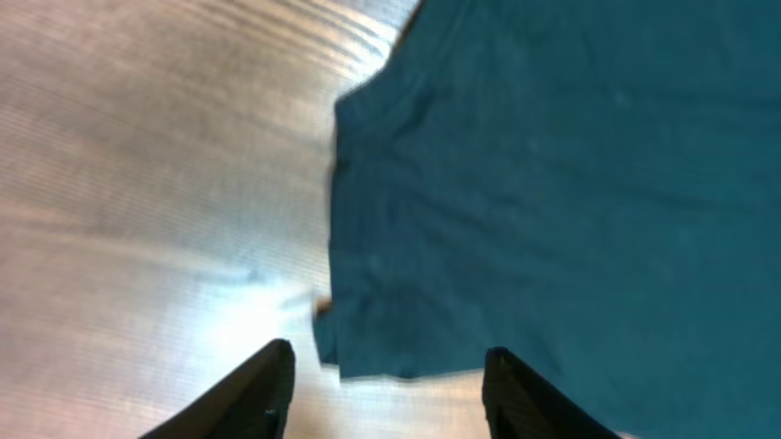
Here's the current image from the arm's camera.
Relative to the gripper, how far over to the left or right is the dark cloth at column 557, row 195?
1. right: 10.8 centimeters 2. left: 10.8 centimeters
1. right: 10.8 centimeters
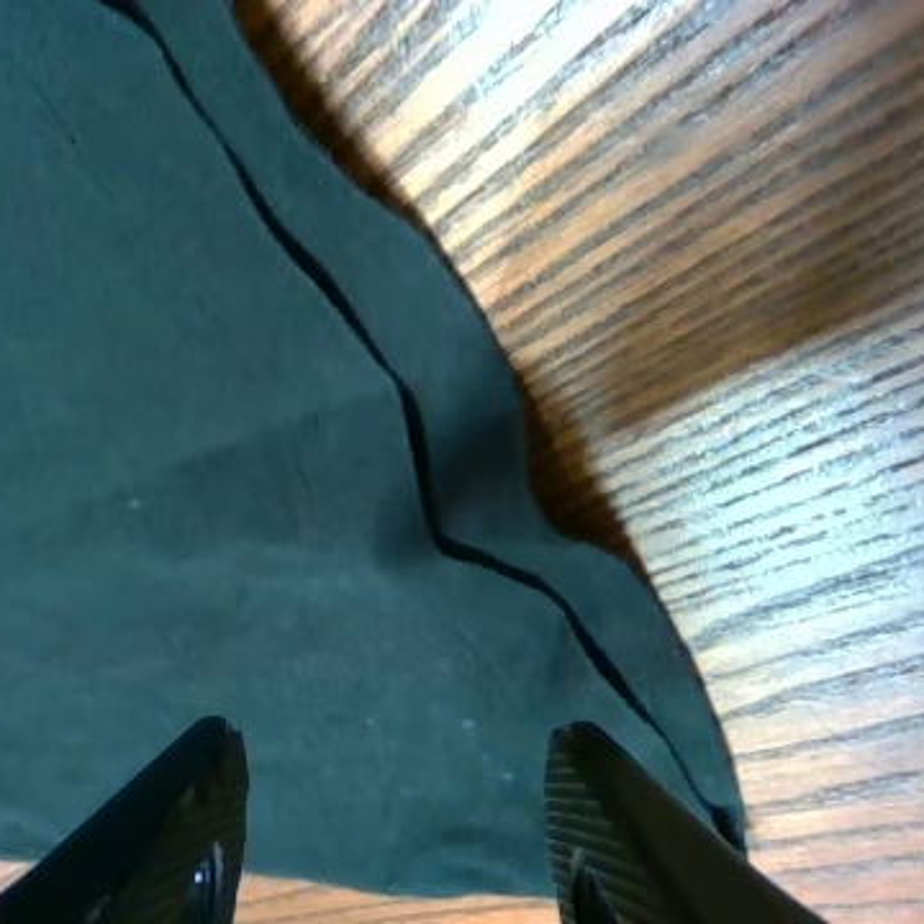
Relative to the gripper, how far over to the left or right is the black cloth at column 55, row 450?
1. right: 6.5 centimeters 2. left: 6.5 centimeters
2. left: 6.5 centimeters
